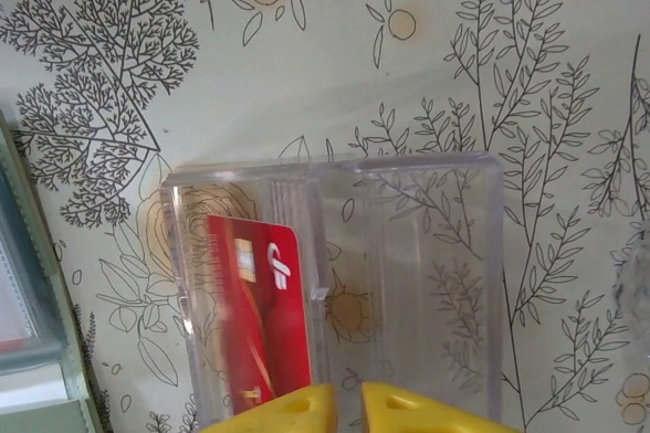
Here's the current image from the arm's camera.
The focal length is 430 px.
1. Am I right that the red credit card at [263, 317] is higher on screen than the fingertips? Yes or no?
yes
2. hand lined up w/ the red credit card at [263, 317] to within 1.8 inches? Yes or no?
yes
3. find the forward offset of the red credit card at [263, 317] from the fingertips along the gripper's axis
1.0 inches
